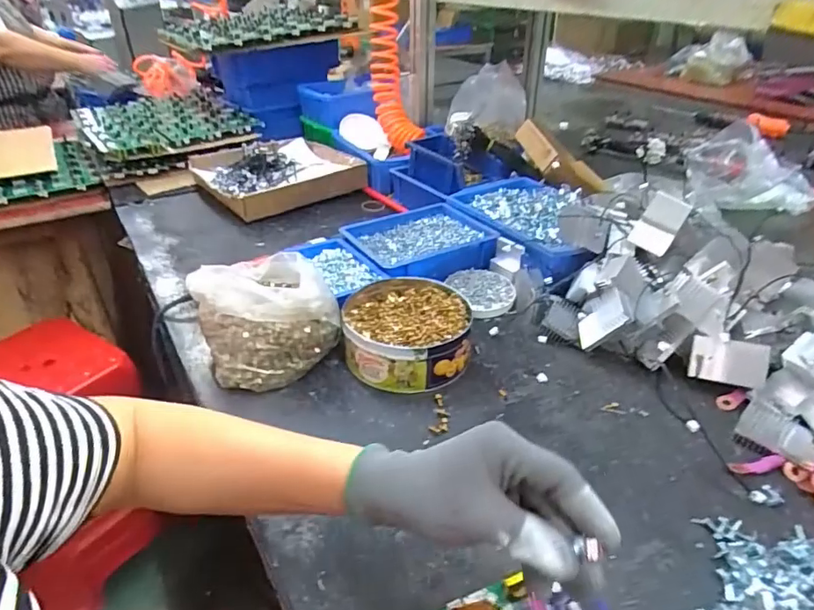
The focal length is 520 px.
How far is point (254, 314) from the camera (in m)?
0.552
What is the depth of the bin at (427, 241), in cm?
78.5
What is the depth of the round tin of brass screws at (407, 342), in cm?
61.8
